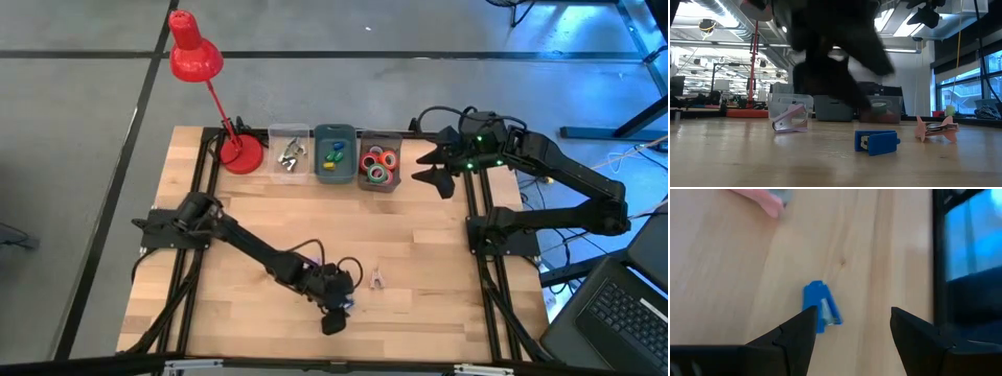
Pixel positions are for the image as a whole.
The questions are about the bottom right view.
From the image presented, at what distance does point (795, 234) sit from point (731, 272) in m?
0.06

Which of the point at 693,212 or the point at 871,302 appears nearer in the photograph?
the point at 693,212

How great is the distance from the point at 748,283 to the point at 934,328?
120mm

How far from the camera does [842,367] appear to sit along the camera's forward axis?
0.14 metres

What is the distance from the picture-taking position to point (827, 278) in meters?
0.15

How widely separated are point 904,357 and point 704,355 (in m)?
0.09

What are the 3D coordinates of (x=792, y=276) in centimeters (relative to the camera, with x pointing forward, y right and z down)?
(13.5, -3.6, -0.6)

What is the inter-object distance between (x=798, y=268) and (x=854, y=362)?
3.62 inches

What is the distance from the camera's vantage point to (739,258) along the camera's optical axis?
0.12 meters

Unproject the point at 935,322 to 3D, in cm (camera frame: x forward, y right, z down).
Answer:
(19.1, 11.2, 4.4)

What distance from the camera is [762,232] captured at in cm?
13.2

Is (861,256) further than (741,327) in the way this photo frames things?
Yes

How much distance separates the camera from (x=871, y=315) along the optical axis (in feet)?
0.52

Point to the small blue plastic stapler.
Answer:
[820,305]

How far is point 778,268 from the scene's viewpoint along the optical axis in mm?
132

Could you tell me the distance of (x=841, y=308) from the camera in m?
0.15

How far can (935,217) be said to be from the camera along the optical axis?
0.752 ft
